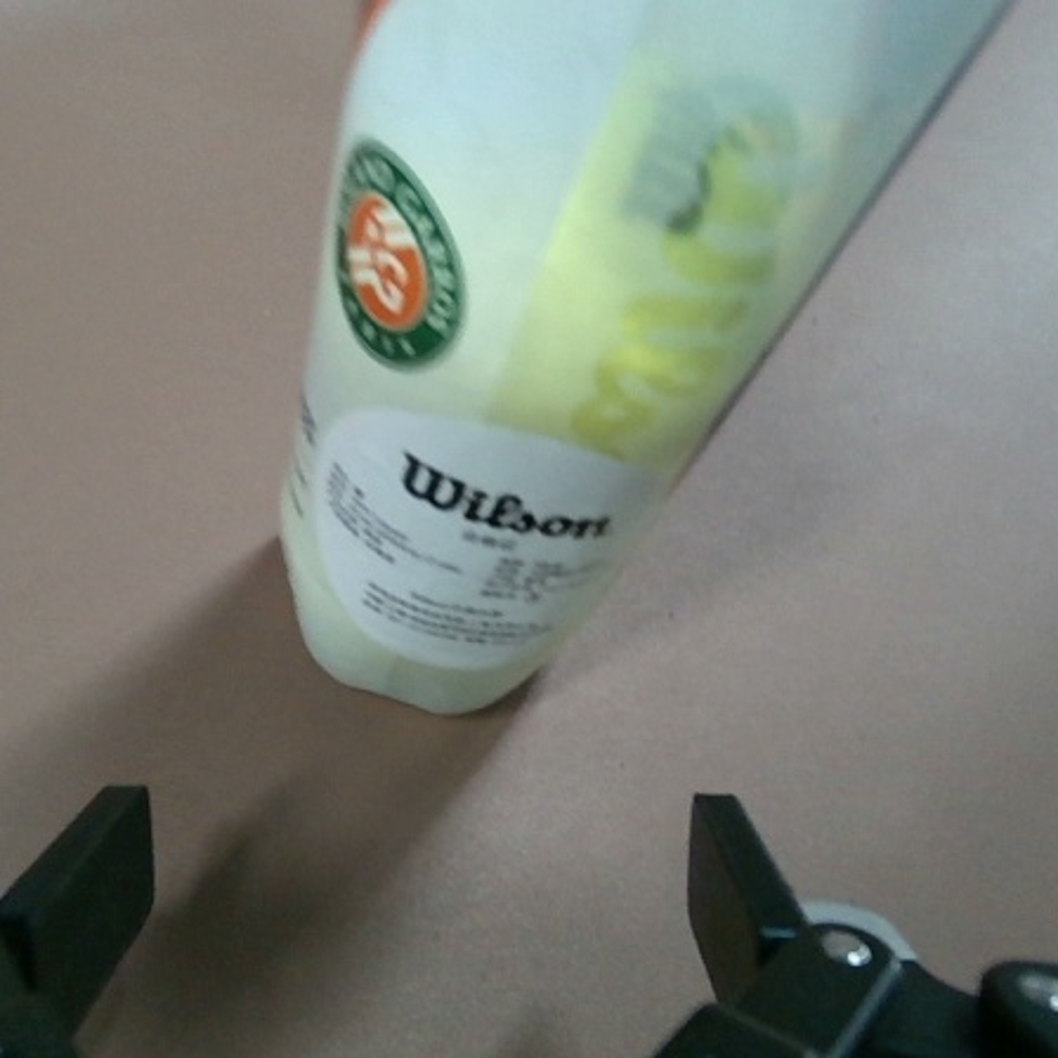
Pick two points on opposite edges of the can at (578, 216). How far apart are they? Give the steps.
Real size ~ 6.5 cm
Opposite edges: (357, 62), (768, 349)
Size in the image = sqrt((768 - 357)**2 + (349 - 62)**2) = 501 px
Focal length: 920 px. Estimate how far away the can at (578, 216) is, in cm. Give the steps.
Distance from the camera = focal length * real size / size in the image = 920 * 6.5 / 501 = 11.9 cm
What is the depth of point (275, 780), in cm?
19.2
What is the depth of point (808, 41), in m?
0.089
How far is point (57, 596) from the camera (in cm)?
20.4
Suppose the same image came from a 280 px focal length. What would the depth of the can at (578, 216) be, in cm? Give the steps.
Distance from the camera = focal length * real size / size in the image = 280 * 6.5 / 501 = 3.6 cm
